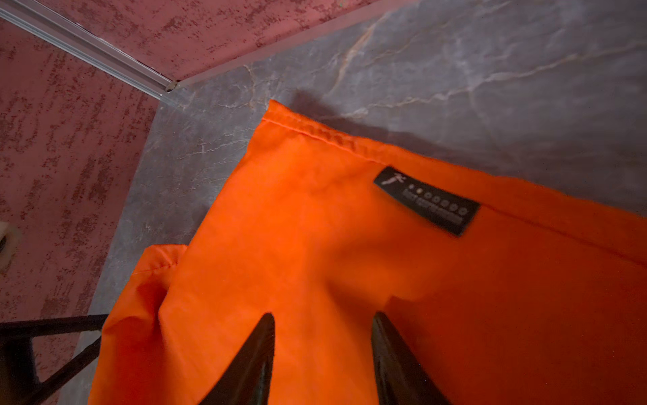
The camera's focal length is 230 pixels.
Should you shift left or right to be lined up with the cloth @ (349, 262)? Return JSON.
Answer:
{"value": "right"}
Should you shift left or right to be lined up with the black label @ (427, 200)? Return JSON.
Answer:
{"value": "right"}
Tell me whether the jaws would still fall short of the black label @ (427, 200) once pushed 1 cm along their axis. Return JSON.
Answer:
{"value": true}
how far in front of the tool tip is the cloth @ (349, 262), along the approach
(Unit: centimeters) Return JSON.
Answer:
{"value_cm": 2.1}
